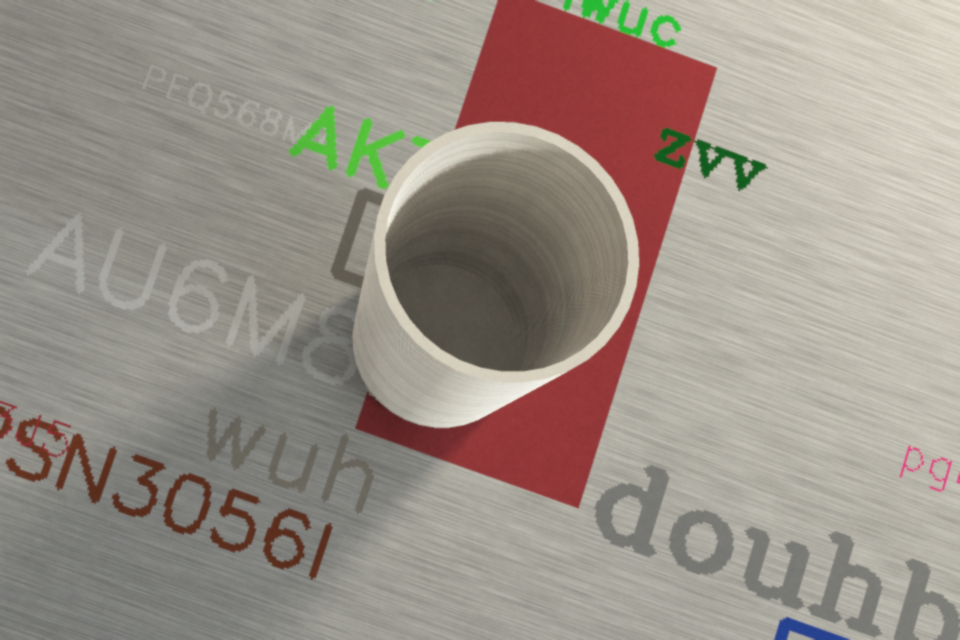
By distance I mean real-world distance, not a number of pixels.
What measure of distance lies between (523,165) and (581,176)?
2.0 centimetres

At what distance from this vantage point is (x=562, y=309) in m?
1.226

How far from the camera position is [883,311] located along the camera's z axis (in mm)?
1295

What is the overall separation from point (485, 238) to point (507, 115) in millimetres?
57

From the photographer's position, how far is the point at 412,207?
47.45 inches

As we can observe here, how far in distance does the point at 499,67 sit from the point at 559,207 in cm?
9.8

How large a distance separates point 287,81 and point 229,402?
0.100 meters

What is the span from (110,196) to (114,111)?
0.085 ft

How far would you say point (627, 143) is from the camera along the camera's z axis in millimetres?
1293

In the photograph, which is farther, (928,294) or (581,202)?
(928,294)

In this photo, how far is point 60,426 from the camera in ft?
4.063

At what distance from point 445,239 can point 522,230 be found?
0.095ft

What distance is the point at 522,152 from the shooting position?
3.894ft

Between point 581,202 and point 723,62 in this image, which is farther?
point 723,62

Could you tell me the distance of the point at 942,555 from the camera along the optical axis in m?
1.280

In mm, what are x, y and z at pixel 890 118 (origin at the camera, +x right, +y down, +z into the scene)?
(125, -61, 1311)

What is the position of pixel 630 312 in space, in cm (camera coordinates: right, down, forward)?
(4.5, -0.2, 128.0)

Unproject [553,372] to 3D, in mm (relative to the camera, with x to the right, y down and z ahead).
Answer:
(20, 14, 1161)

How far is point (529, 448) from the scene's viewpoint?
1264 millimetres

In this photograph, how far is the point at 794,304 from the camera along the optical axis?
50.79 inches
